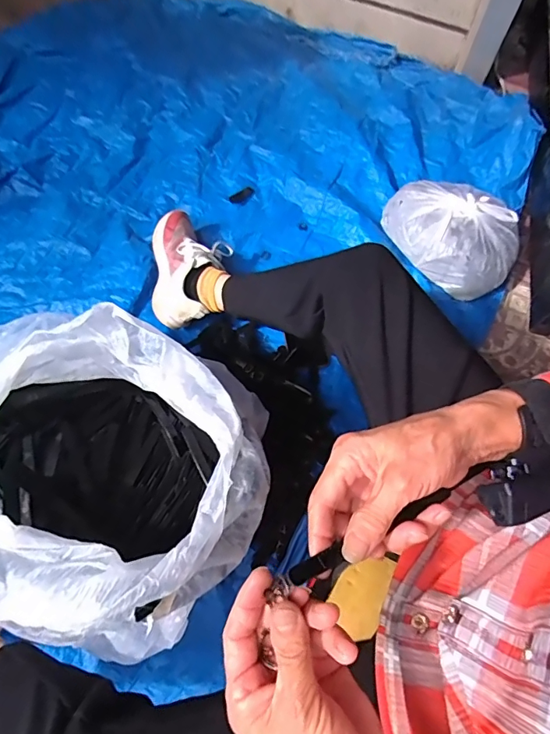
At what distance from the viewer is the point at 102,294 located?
90.2 centimetres

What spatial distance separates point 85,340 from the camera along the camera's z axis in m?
0.47

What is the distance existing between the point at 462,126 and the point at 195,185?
0.65m

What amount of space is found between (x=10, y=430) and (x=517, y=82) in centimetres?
137.1

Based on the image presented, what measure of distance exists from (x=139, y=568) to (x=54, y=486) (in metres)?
0.14

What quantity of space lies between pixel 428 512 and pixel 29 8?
5.285ft

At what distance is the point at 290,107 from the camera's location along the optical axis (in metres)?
1.11

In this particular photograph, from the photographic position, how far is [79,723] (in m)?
0.45

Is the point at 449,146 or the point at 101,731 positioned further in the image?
the point at 449,146

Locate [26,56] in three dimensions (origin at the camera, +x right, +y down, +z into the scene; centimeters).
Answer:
(-58.4, -72.8, 107.2)

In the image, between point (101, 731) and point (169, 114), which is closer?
point (101, 731)

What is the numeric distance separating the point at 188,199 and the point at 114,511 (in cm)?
75.1

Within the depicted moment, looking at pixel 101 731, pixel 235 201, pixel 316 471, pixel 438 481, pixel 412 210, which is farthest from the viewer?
pixel 235 201

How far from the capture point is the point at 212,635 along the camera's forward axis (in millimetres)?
704

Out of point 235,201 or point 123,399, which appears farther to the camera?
point 235,201

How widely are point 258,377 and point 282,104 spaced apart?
763mm

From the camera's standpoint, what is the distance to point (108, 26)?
43.11 inches

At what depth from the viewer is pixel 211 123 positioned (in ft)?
3.58

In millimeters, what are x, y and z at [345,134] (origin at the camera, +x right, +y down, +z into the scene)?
(163, -537, 1056)

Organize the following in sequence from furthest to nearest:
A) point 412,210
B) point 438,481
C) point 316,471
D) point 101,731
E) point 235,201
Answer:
point 235,201, point 412,210, point 316,471, point 101,731, point 438,481

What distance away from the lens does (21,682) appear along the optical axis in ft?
1.73

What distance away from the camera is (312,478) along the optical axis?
762mm

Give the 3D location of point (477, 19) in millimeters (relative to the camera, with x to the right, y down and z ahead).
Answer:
(465, -798, 1050)
